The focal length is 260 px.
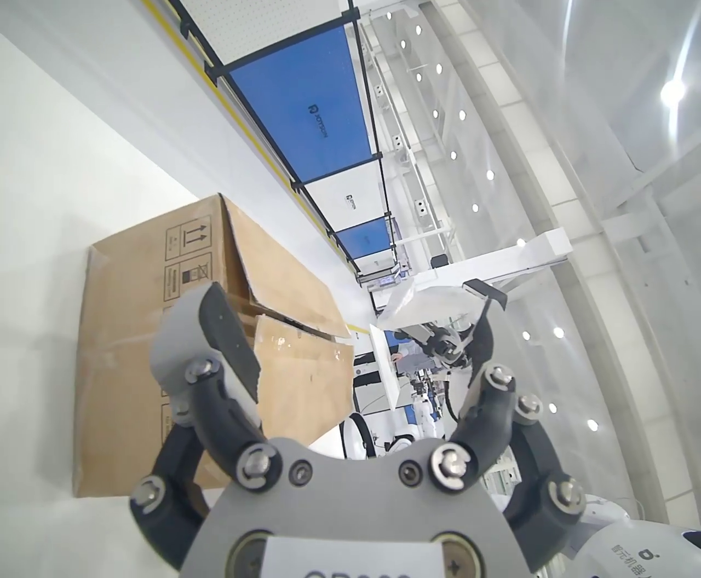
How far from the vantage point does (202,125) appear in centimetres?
157.7

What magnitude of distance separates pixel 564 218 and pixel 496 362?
585.8cm

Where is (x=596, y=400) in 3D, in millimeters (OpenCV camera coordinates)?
(4448, 2098, 4602)

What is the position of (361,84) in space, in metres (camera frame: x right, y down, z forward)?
(0.030, -1.715, 2.131)

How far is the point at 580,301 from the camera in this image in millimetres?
4597

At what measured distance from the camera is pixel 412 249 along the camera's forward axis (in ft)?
22.389

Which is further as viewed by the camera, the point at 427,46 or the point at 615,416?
the point at 427,46

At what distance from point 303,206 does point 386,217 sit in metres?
1.408

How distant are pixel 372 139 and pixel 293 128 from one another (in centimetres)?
82.1

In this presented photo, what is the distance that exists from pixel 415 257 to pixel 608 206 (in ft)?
12.625

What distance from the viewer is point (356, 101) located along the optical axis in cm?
226.4

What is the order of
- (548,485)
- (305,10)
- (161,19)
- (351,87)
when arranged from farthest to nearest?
(351,87) > (305,10) > (161,19) > (548,485)

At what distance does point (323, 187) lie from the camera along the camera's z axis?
3188mm

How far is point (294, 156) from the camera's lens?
2657mm

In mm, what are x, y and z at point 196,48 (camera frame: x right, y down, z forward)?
(-1090, -1612, 1634)

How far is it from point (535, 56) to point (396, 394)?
6.430m

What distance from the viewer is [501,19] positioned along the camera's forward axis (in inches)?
188.83

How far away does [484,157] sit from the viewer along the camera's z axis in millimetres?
5799

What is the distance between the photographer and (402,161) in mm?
6728

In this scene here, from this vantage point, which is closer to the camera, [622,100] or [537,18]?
[622,100]

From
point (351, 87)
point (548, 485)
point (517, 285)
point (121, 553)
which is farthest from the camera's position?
point (517, 285)

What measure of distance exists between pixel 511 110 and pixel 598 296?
391.2cm

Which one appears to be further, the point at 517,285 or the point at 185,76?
the point at 517,285
